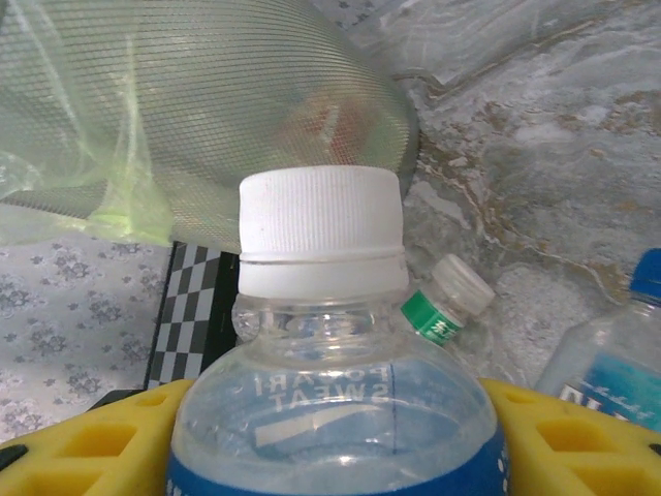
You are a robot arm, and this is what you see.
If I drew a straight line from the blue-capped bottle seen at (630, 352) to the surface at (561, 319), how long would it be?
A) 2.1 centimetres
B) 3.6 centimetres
B) 3.6 centimetres
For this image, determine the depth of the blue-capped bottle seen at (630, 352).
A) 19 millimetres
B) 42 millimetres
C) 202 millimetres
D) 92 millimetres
C) 202 millimetres
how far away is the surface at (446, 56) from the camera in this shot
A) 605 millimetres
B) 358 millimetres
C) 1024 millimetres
B) 358 millimetres
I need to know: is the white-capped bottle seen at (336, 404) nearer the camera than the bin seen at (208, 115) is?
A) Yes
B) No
A) Yes
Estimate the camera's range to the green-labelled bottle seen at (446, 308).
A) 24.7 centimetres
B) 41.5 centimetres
A) 24.7 centimetres
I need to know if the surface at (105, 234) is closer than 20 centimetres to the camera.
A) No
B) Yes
A) No
